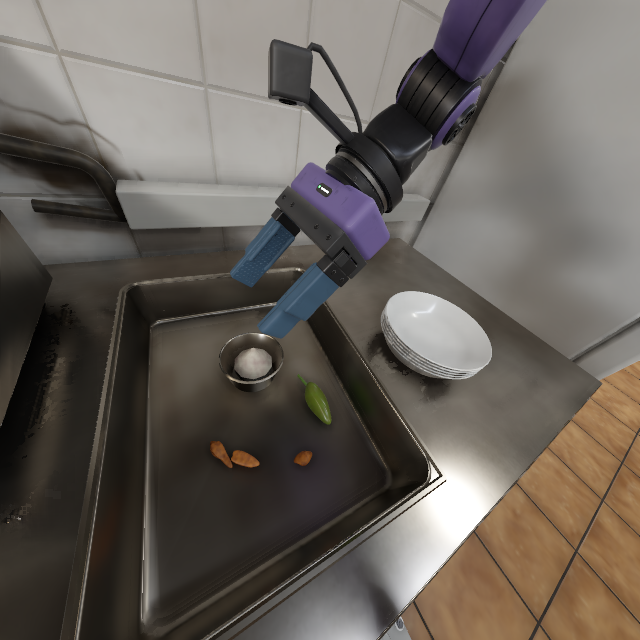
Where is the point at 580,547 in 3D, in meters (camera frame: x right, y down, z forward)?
(1.002, 0.875, 0.867)

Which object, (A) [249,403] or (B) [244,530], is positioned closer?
(B) [244,530]

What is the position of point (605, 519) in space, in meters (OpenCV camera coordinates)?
(1.206, 0.843, 0.952)

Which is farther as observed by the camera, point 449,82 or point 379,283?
point 379,283

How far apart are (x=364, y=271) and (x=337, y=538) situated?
510 mm

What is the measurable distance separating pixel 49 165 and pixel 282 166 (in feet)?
1.16

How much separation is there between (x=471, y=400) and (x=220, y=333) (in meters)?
0.41

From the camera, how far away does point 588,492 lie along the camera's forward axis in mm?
1019

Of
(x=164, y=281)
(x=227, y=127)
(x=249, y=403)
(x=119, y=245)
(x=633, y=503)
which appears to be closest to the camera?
(x=249, y=403)

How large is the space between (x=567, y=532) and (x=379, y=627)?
131.4 cm

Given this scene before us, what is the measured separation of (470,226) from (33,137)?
88.6 centimetres

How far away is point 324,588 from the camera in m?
0.19

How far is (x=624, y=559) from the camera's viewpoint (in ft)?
2.84

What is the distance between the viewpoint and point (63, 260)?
1.318 feet

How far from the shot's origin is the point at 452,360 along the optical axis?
36.7cm

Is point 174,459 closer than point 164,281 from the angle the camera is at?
Yes

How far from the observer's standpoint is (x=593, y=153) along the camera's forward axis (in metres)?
0.44

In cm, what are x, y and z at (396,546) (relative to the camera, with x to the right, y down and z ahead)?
(7.4, 22.0, 21.9)

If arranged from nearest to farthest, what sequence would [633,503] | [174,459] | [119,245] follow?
[174,459] < [119,245] < [633,503]

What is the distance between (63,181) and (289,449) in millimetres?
505

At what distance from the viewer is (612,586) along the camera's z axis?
0.80 meters

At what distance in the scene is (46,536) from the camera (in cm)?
18.4

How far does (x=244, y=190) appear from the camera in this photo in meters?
0.43
